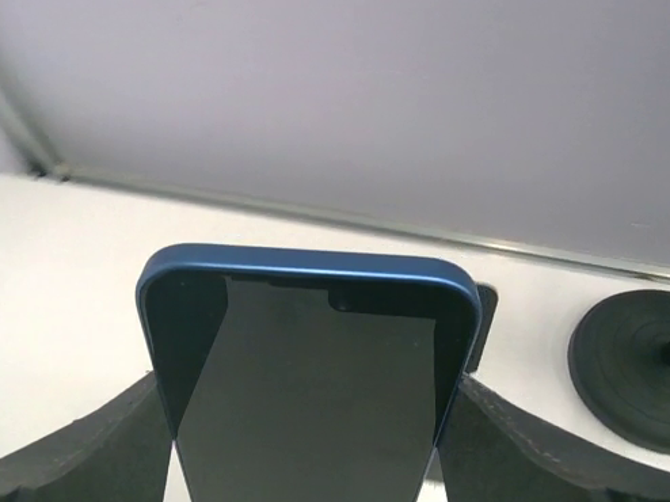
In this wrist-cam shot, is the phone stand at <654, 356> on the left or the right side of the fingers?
The answer is right.
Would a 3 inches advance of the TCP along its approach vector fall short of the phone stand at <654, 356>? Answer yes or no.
Yes.
